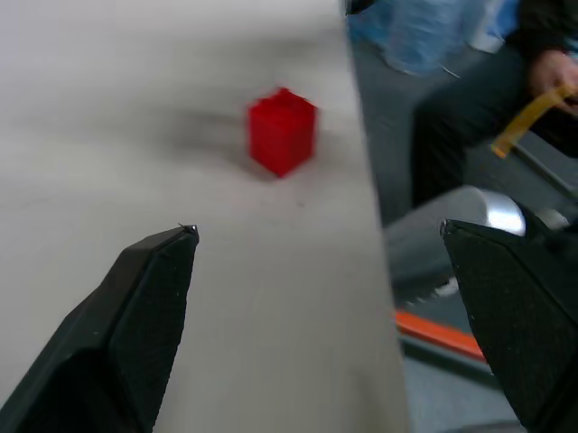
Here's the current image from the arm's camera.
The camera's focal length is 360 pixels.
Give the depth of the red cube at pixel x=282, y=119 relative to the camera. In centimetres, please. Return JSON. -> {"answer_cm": 19.5}
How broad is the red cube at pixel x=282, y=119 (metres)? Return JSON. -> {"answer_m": 0.039}
